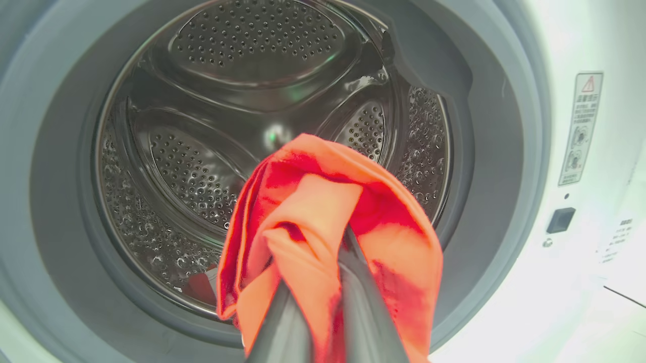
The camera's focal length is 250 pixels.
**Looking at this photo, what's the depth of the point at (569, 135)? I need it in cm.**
That's 14.6 cm.

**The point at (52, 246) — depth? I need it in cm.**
It's 11.0 cm away.

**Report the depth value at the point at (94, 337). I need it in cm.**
About 12.7 cm from the camera.

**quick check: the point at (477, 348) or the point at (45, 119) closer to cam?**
The point at (45, 119), it seems.

